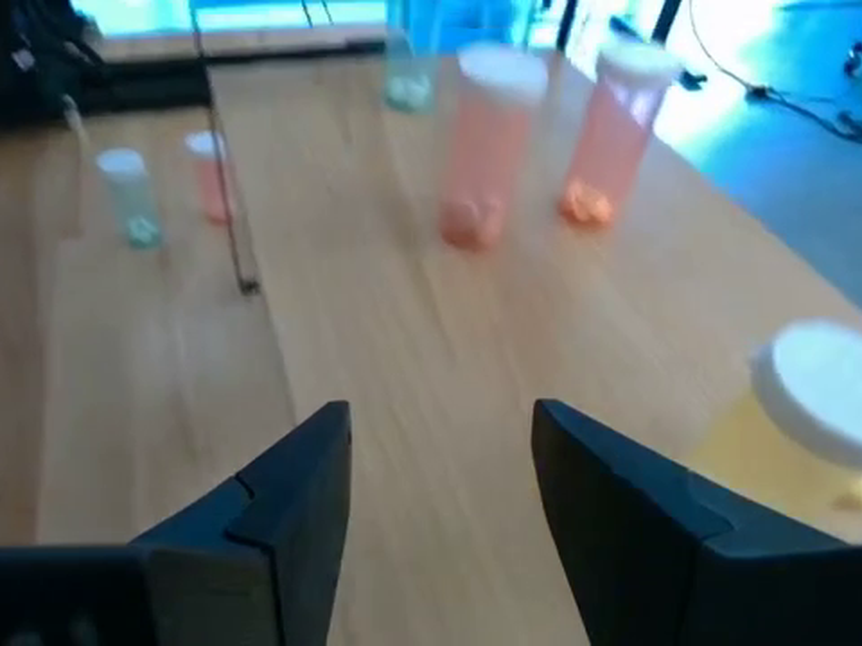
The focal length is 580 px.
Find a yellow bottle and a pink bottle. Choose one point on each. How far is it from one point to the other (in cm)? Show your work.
Yellow bottle: at (818, 445), depth ≈ 9.3 cm
Pink bottle: at (501, 72), depth ≈ 16.7 cm
Gap in the image plane ≈ 10.0 cm
Depth gap = 16.7 − 9.3 = 7.4 cm
Total distance = √(gap in the image plane² + depth gap²) = √(10.0² + 7.4²) = 12.4 cm
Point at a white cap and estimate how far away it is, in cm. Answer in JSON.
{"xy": [853, 404], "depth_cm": 9.3}
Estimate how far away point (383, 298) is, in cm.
18.8
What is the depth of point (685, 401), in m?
0.17
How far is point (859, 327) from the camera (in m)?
0.20
